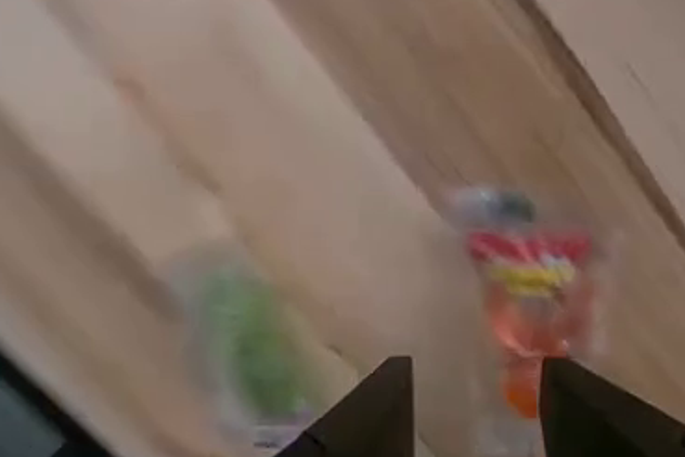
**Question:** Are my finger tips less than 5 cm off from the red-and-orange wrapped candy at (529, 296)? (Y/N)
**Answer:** Y

